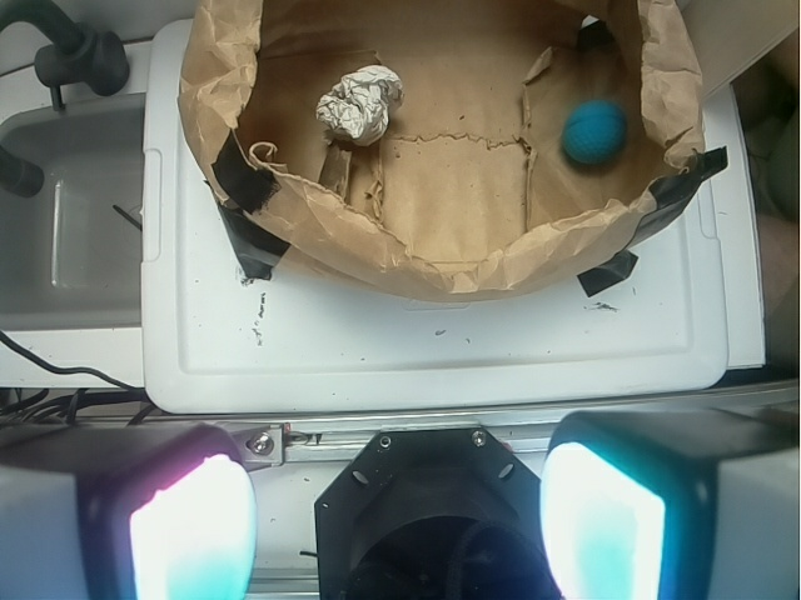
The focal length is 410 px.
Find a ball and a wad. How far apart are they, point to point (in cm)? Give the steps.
Ball: pixel (595, 131), depth ~ 26.3 cm
Wad: pixel (361, 103), depth ~ 24.7 cm
Difference across the image ~ 15.3 cm
Depth difference = 26.3 - 24.7 = 1.6 cm
Total distance = sqrt(difference across the image**2 + depth difference**2) = sqrt(15.3**2 + 1.6**2) = 15.4 cm
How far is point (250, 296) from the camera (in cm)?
29.0
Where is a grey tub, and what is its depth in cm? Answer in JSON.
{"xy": [63, 213], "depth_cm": 32.6}
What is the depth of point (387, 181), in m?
0.292
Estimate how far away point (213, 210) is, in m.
0.295
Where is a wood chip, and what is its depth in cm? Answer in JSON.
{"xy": [336, 164], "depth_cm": 27.5}
